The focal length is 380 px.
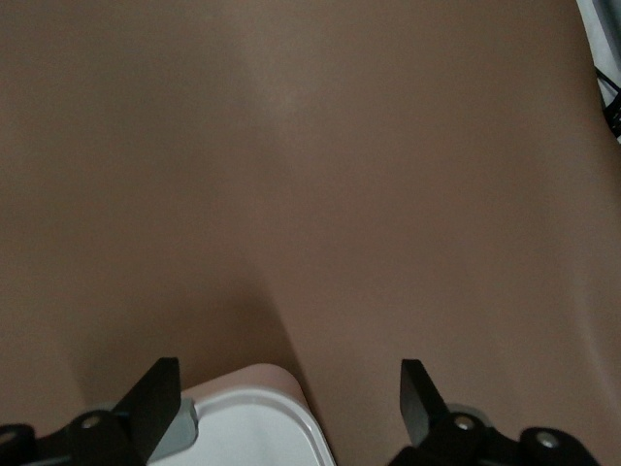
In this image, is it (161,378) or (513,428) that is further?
(513,428)

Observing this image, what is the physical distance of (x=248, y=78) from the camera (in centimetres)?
43.9

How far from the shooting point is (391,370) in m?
0.443

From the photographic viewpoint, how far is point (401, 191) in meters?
0.442

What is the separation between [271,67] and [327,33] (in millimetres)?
78

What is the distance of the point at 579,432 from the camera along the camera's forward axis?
450mm

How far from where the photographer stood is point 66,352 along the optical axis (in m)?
0.435

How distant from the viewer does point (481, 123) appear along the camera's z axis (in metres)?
0.443

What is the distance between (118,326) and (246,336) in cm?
15.0

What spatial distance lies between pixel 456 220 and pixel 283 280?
0.707 ft

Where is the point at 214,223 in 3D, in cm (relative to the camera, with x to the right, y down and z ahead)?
(-11.5, -1.6, 43.8)

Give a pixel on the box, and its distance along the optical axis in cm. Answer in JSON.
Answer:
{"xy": [257, 428], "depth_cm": 28.9}

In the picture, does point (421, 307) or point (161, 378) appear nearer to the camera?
point (161, 378)

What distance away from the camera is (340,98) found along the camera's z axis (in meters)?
0.440

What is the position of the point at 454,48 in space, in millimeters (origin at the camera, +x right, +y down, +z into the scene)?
(167, -224, 442)

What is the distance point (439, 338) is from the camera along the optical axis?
0.444 metres

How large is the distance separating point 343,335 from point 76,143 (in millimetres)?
385

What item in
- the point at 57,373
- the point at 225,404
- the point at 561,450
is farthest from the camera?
the point at 57,373
